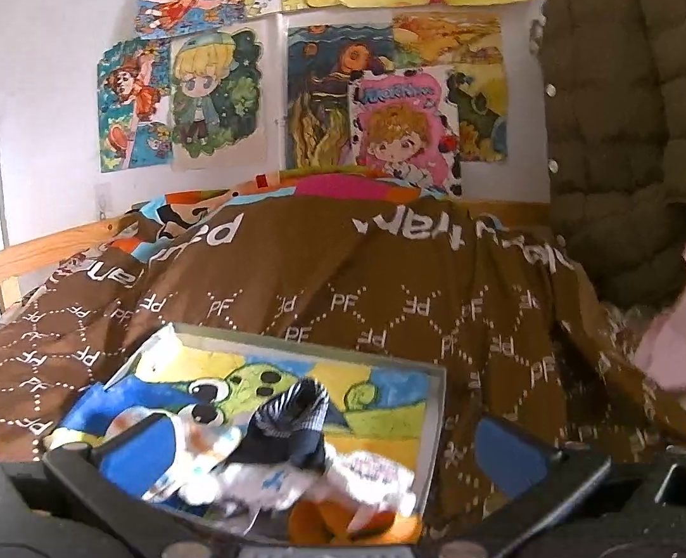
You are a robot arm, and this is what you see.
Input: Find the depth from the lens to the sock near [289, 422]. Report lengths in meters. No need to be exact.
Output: 0.36 meters
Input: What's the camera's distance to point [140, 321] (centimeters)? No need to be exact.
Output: 58 centimeters
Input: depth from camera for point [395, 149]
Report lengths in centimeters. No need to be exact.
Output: 105 centimeters
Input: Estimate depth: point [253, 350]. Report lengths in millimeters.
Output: 555 millimeters
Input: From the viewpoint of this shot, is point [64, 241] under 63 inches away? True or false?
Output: true
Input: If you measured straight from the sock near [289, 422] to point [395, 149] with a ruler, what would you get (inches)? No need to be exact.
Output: 32 inches
